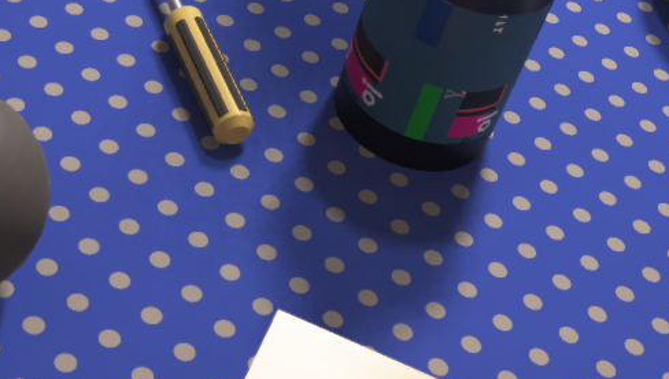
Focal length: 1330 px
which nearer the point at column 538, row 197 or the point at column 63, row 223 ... The point at column 63, row 223
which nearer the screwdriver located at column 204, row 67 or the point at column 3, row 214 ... The point at column 3, row 214
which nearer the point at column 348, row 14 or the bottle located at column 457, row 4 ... The bottle located at column 457, row 4
